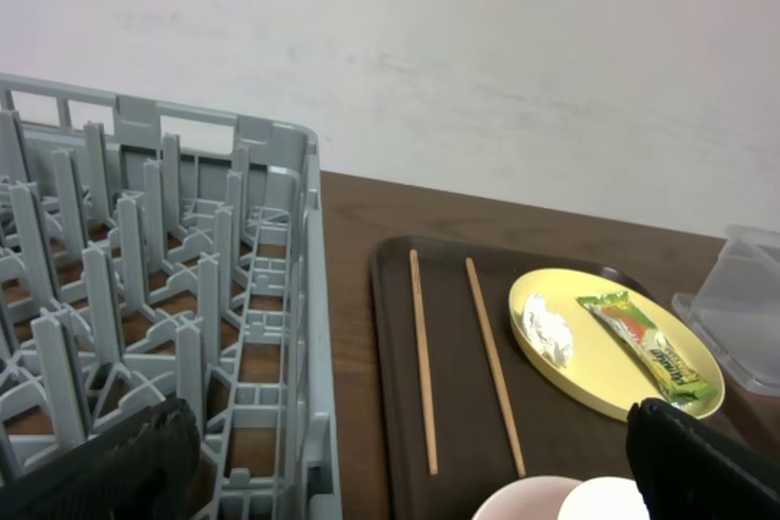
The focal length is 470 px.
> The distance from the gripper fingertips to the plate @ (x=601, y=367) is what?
333mm.
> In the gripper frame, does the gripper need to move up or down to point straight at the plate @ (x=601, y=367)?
Down.
